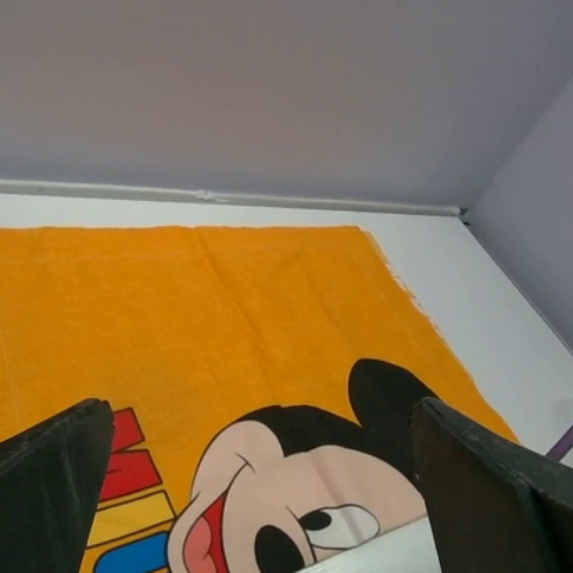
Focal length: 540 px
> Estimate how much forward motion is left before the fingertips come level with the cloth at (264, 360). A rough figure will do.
26 cm.
